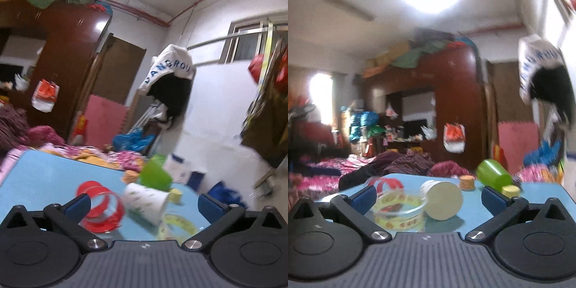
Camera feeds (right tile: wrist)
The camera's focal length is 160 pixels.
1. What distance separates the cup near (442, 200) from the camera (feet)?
about 0.9 ft
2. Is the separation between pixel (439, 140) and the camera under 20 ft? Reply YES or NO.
YES
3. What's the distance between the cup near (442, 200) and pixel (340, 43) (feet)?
about 14.3 ft
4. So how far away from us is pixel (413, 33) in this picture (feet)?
about 9.5 ft
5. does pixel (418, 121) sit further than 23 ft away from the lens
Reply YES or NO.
NO
